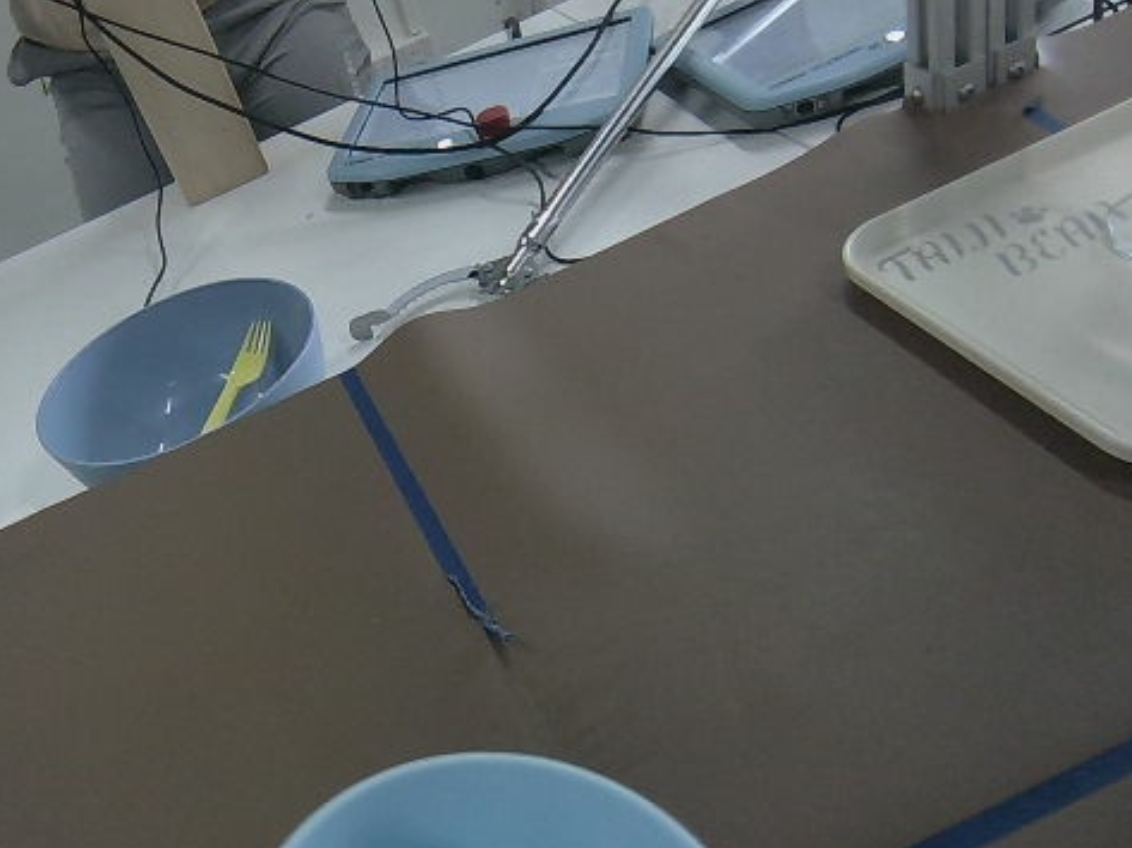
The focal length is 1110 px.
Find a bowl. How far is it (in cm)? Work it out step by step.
Pixel: (130, 401)
Opposite edges: (40, 435), (313, 307)
Span in the image = √((313 - 40)² + (435 - 307)²) = 302 px
Real span ≈ 19.5 cm
Depth = focal length × real span / span in the image = 1110 × 19.5 / 302 = 71.7 cm
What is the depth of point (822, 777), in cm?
36.8
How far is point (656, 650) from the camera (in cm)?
42.7
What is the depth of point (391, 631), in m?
0.48
